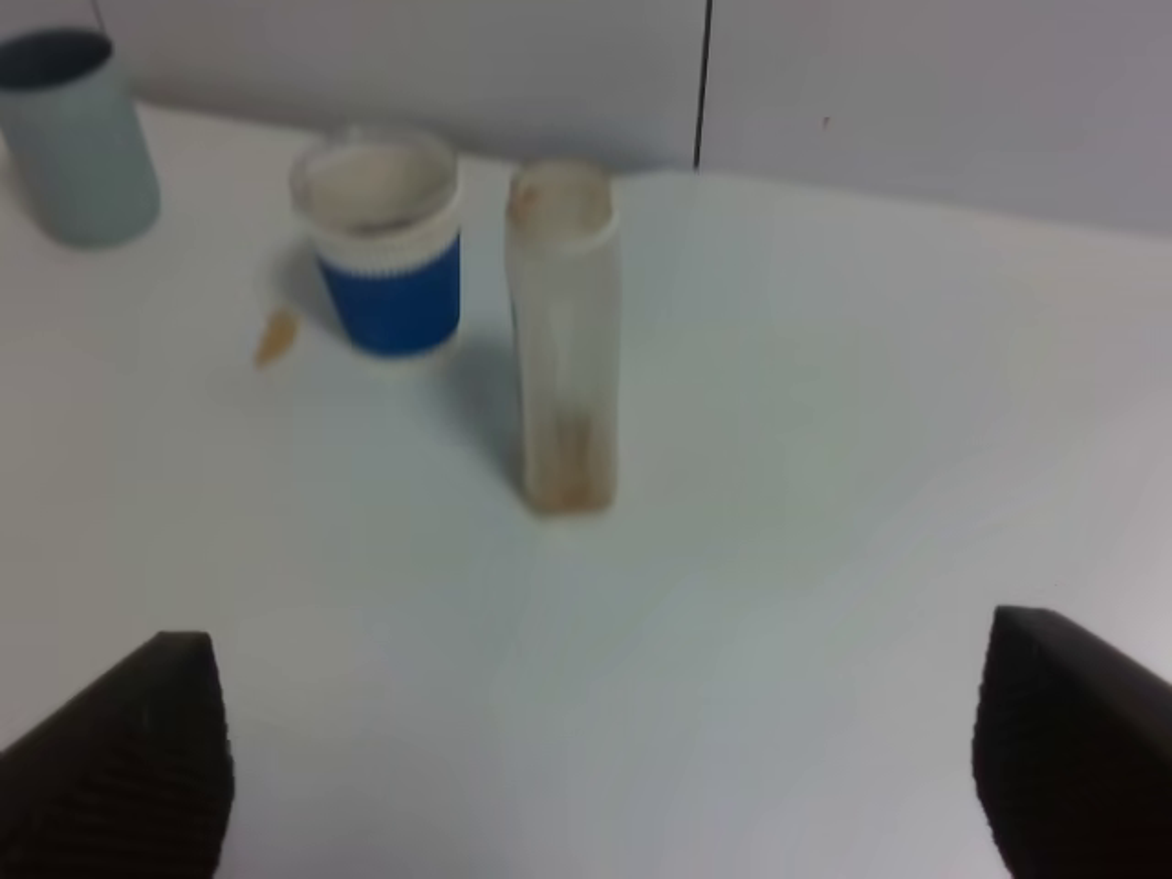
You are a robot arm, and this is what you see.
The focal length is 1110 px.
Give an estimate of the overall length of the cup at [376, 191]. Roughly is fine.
About 4 inches.

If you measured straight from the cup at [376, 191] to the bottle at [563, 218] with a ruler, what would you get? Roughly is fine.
roughly 6 inches

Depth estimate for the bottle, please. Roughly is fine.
Around 15 inches.

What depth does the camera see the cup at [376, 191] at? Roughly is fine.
20 inches from the camera.

